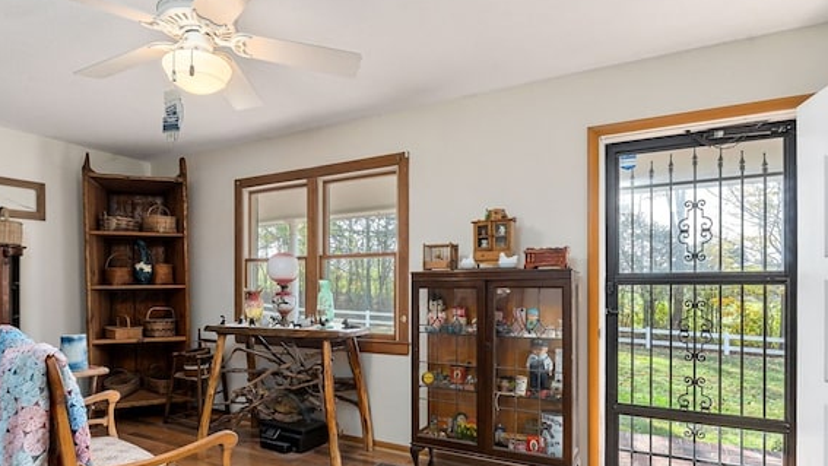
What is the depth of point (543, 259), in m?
2.877
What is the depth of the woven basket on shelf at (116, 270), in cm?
457.8
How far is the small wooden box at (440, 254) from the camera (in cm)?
329.9
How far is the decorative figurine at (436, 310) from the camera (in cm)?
326.8
